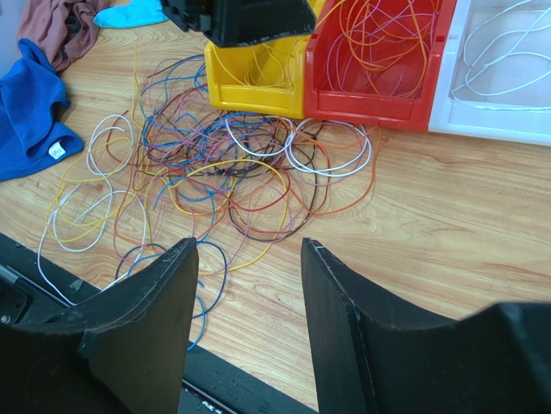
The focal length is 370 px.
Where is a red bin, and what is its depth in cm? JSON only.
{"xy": [377, 41], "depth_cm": 42.2}
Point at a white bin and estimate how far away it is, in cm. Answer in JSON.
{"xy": [515, 38], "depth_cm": 36.5}
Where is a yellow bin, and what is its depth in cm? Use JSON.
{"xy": [255, 73], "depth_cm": 46.7}
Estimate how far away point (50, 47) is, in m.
0.646
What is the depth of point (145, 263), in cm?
43.1
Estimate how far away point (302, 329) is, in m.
0.334
